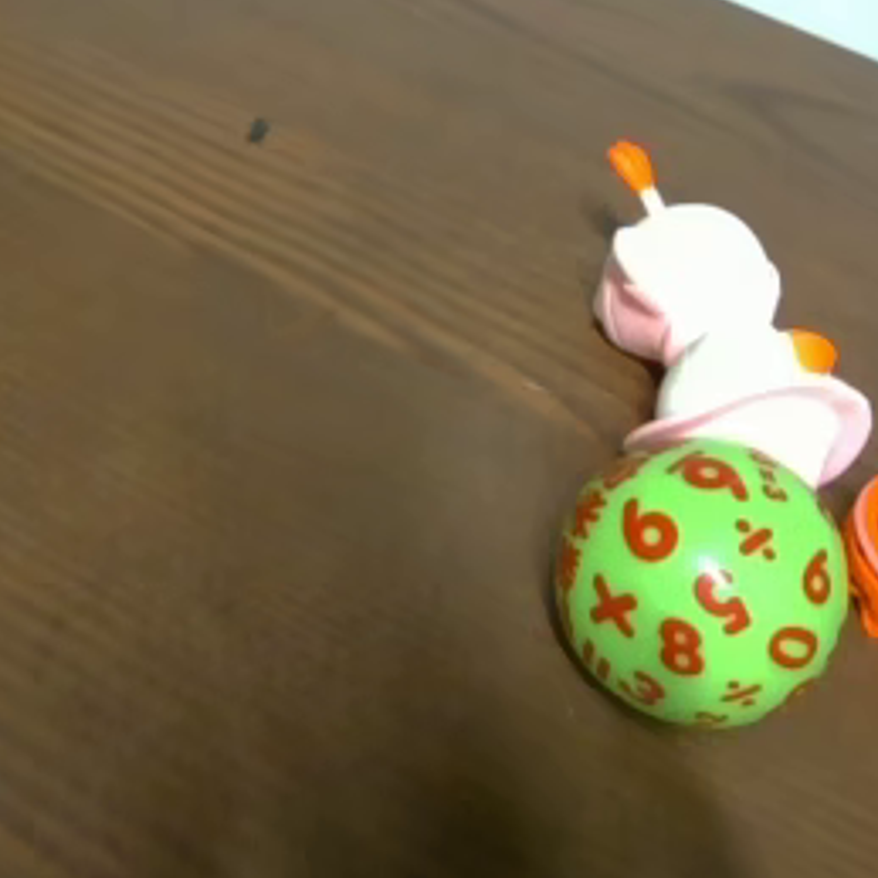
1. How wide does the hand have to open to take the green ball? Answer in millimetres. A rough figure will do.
around 62 millimetres
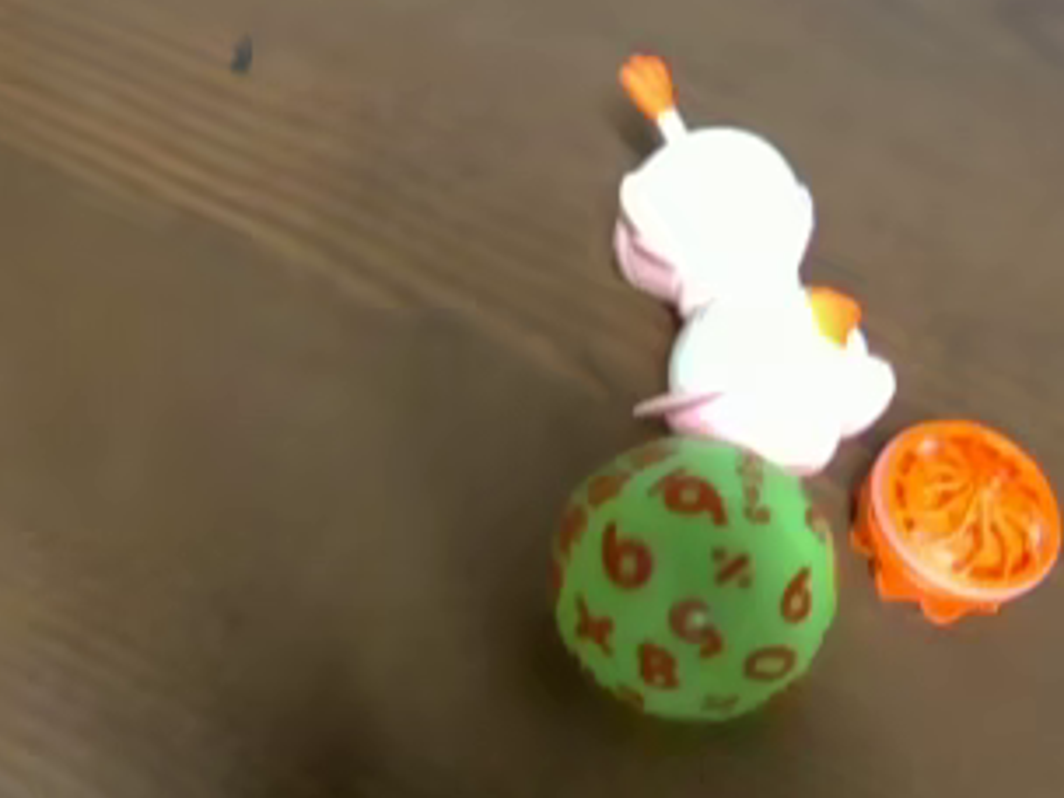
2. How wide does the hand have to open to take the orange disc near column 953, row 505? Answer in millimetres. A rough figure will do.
around 52 millimetres
